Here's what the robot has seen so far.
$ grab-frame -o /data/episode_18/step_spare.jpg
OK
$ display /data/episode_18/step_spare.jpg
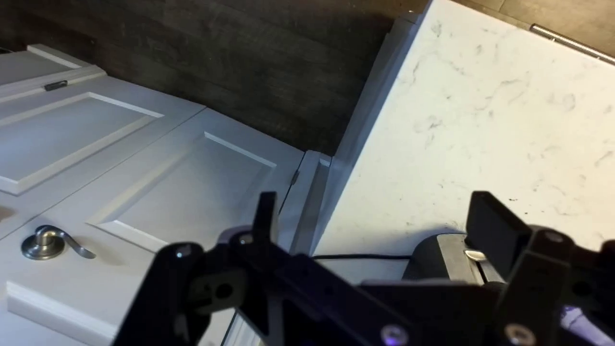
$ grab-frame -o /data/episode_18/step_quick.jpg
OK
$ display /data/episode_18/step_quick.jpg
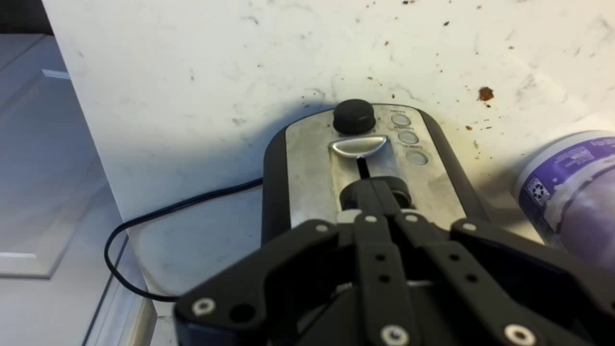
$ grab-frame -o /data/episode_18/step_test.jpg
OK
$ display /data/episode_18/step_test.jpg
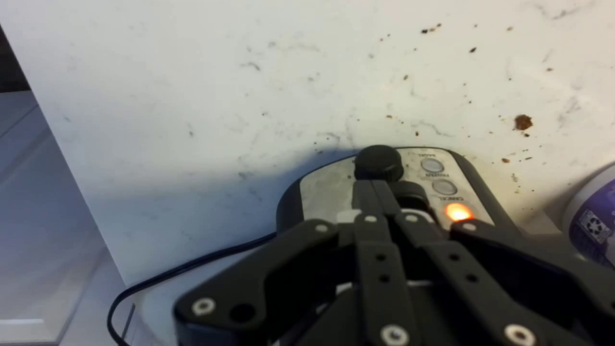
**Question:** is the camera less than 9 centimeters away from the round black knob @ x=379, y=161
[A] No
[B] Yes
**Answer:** [A] No

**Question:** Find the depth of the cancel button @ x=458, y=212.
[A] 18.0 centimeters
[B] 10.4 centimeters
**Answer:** [A] 18.0 centimeters

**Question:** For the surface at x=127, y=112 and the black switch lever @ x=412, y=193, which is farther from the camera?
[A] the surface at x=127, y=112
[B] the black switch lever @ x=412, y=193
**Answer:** [A] the surface at x=127, y=112

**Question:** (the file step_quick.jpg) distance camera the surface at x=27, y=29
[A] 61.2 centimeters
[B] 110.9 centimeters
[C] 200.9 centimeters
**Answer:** [B] 110.9 centimeters

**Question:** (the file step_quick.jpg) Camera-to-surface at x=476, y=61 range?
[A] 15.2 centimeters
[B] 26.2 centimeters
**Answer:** [B] 26.2 centimeters

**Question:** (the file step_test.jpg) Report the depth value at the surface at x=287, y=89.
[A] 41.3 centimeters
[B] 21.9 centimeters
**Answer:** [B] 21.9 centimeters

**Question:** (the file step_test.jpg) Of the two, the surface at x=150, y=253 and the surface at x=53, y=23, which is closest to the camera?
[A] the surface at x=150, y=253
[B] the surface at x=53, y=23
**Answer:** [B] the surface at x=53, y=23

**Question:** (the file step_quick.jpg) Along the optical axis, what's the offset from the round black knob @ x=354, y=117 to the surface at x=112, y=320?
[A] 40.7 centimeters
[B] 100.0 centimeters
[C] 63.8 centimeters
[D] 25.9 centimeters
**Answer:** [D] 25.9 centimeters

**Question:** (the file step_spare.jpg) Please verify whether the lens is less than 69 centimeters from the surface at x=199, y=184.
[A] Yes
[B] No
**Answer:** [B] No

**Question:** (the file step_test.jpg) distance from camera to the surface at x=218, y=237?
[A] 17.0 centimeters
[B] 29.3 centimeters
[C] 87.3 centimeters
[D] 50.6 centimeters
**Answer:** [B] 29.3 centimeters

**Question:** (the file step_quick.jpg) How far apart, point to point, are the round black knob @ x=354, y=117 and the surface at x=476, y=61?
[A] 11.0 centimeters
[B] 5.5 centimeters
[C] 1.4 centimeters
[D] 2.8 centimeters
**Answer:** [A] 11.0 centimeters

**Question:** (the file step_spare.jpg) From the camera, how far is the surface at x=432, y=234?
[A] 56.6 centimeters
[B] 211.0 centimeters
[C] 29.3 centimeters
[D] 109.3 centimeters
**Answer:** [A] 56.6 centimeters

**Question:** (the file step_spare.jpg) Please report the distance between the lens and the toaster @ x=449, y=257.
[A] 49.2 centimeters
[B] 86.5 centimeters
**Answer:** [A] 49.2 centimeters

